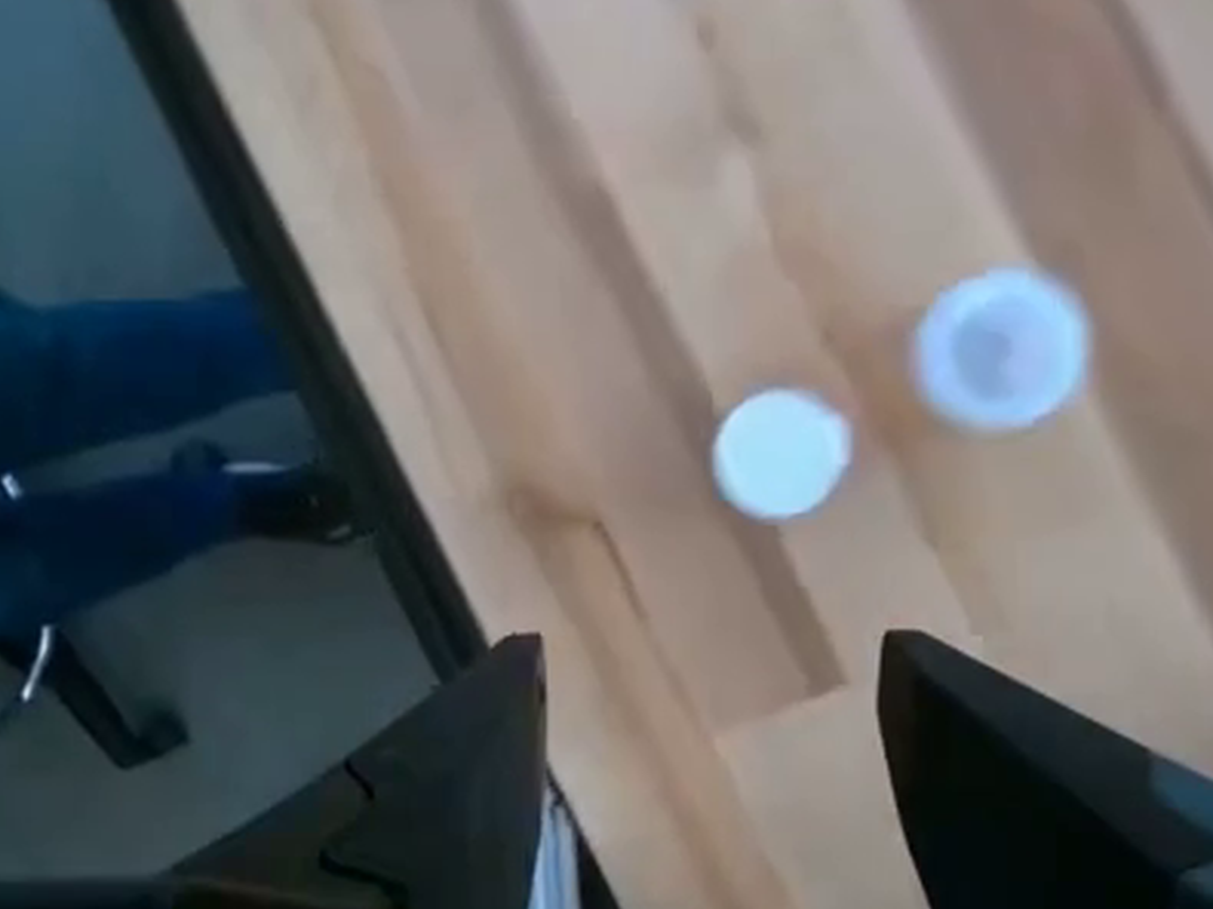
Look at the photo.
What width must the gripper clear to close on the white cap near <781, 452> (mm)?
29 millimeters.

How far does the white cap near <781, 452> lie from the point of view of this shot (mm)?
207 millimeters.

